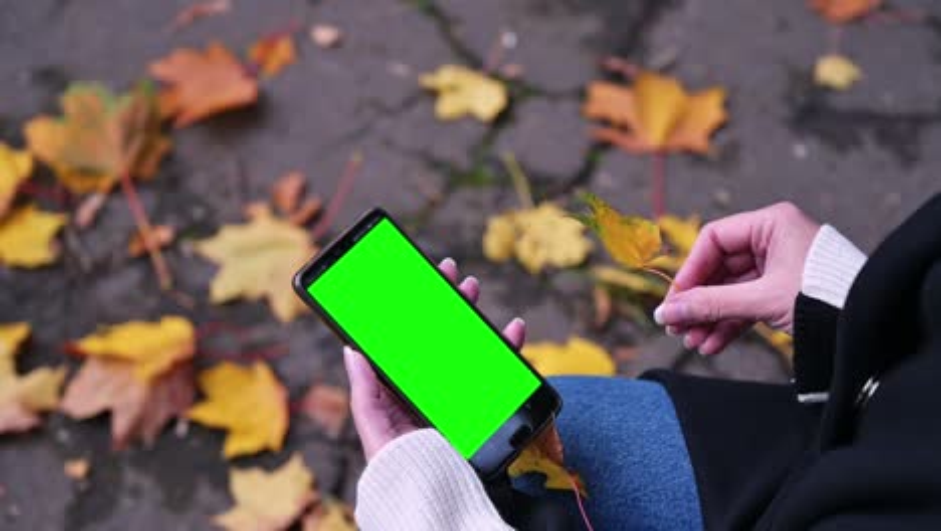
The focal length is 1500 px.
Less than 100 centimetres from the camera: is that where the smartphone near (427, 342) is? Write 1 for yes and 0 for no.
1
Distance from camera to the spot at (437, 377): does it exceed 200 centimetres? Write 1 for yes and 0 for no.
0
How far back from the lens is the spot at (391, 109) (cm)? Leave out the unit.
104.1
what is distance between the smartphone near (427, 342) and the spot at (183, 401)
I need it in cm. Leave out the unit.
21.6
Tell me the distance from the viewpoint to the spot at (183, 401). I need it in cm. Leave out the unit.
90.2
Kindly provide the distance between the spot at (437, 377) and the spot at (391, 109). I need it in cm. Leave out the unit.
34.0
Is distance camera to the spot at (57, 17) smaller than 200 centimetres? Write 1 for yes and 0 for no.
1
